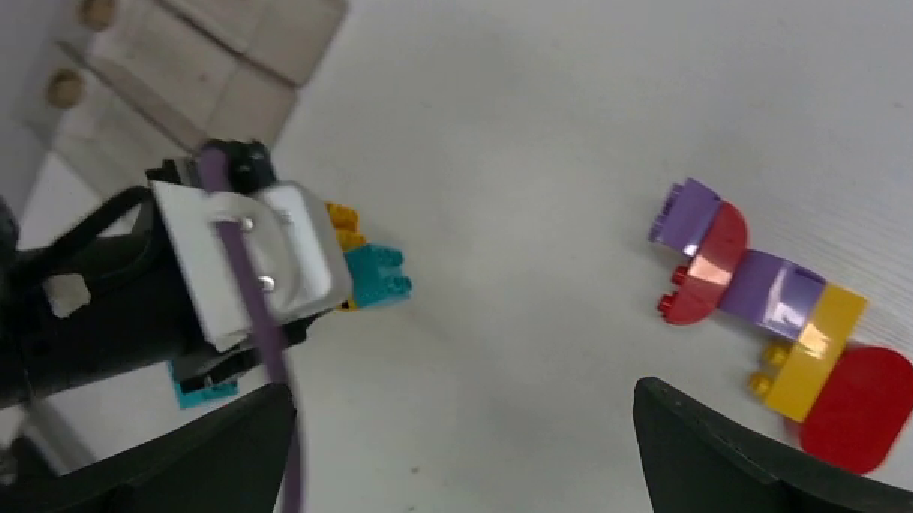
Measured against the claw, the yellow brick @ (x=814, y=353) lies right.
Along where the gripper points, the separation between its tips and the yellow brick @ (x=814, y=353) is 7.8 centimetres.
